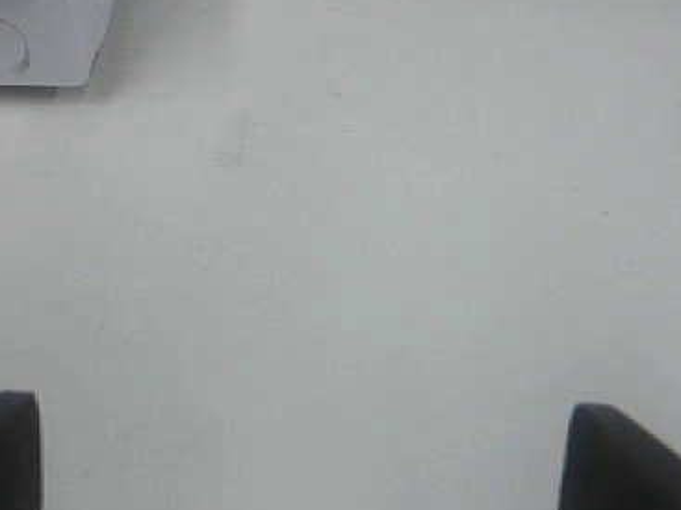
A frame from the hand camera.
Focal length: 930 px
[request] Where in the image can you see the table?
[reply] (x=329, y=184)
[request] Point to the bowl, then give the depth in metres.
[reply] No bowl visible.
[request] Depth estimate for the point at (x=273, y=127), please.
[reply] 0.515 m.
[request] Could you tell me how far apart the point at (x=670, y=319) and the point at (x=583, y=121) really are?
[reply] 0.140 m.
